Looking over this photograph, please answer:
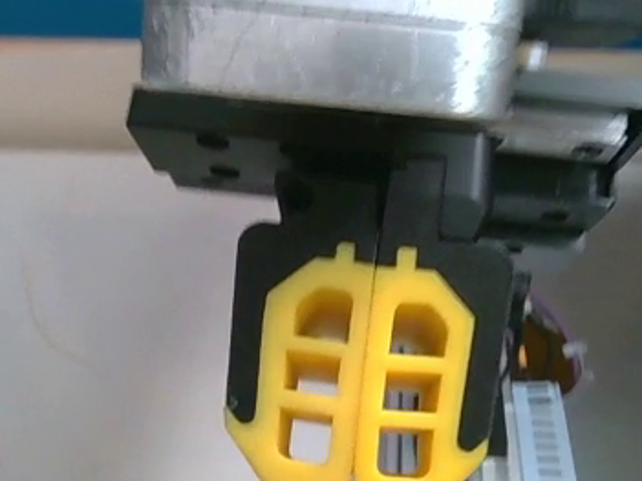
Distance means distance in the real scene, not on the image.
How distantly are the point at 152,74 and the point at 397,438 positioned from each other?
0.088 meters

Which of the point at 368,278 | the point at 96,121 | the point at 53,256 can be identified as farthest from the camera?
the point at 96,121

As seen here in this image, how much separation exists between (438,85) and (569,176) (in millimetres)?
85

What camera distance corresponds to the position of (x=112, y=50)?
0.799 m

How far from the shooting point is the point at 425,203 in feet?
0.435

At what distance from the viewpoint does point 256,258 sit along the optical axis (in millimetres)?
136

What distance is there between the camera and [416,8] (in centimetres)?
7.6

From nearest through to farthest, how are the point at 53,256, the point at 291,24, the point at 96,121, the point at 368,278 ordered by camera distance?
the point at 291,24, the point at 368,278, the point at 53,256, the point at 96,121

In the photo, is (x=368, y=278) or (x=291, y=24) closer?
(x=291, y=24)

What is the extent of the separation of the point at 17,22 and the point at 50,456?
0.483 meters

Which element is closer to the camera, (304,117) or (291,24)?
(291,24)

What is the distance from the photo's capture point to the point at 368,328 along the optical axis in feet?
0.440

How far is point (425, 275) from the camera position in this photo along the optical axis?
0.132m

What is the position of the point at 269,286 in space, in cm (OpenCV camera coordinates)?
(-1.0, 0.9, 13.6)

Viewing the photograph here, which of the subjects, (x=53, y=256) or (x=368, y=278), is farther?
(x=53, y=256)

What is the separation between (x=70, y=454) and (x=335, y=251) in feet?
1.596

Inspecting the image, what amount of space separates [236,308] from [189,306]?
539 mm

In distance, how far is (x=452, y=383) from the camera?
133mm

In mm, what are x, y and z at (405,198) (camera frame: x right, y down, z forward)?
(16, -8, 133)

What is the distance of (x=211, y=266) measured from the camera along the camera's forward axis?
702 millimetres

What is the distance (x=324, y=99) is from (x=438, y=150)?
0.057 meters

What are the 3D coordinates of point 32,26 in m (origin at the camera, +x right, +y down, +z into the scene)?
(-0.313, -0.232, 0.791)

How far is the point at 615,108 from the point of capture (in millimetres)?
137
